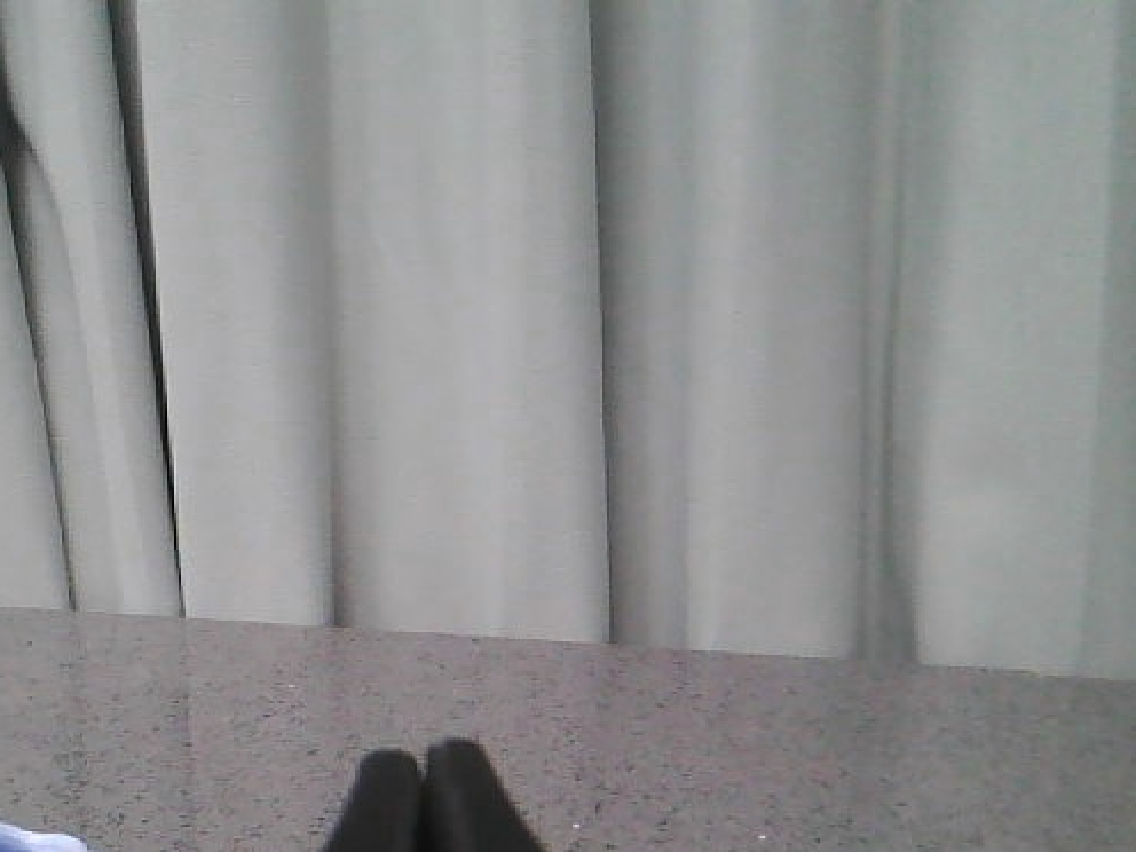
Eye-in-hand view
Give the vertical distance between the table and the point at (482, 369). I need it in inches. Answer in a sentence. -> Its height is 6.2 inches.
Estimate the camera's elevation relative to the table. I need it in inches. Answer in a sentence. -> It's 9.4 inches up.
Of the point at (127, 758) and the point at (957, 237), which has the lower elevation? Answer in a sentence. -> The point at (127, 758) is lower.
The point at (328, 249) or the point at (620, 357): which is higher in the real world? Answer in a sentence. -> The point at (328, 249) is higher.
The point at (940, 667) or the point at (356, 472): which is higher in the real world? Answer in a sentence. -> It's the point at (356, 472).
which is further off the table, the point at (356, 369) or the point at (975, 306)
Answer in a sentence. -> The point at (975, 306) is higher.
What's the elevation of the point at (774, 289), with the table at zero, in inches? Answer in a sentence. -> Its height is 7.9 inches.
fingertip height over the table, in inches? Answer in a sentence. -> The drop is 7.0 inches.
